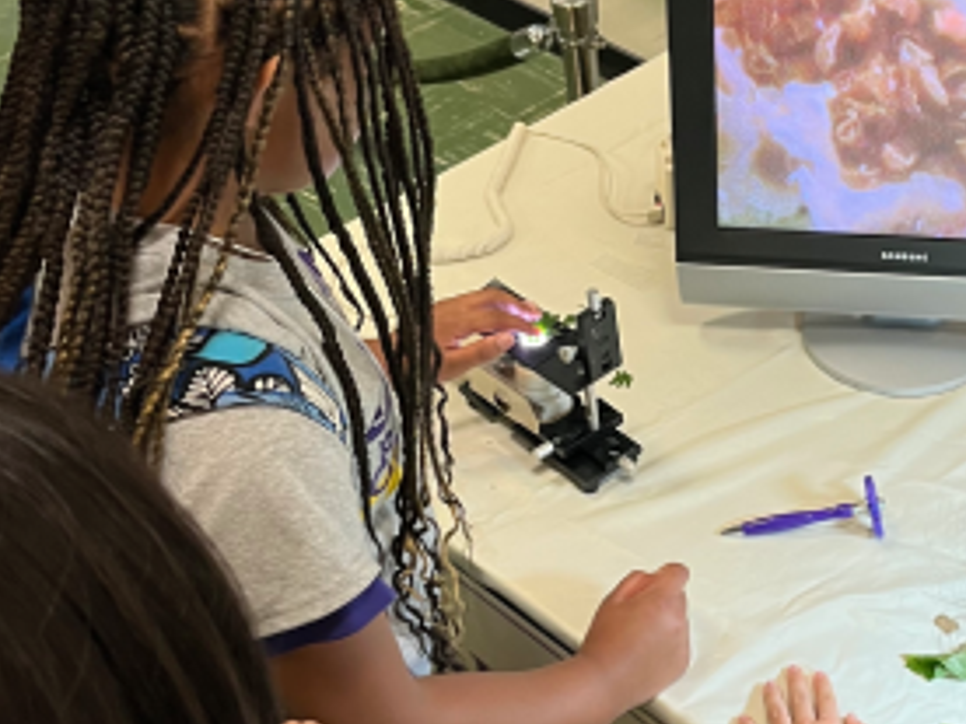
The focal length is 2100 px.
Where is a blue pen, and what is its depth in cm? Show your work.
Location: (813, 515)
Edges: (722, 533), (883, 505)
Size in pixels = sqrt((883 - 722)^2 + (533 - 505)^2) = 163 px
Physical size ≈ 11.5 cm
Depth = focal length * physical size / size in pixels = 2100 * 11.5 / 163 = 148.2 cm
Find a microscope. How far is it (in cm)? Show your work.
Location: (561, 393)
Edges: (502, 281), (589, 491)
Size in pixels = sqrt((589 - 502)^2 + (491 - 281)^2) = 227 px
Physical size ≈ 16.6 cm
Depth = focal length * physical size / size in pixels = 2100 * 16.6 / 227 = 153.6 cm
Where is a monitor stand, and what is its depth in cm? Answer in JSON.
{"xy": [901, 355], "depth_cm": 161.9}
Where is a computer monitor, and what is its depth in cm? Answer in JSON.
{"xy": [915, 117], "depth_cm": 150.8}
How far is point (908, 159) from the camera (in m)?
1.527
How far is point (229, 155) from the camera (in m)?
1.154
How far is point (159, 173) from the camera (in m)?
1.179
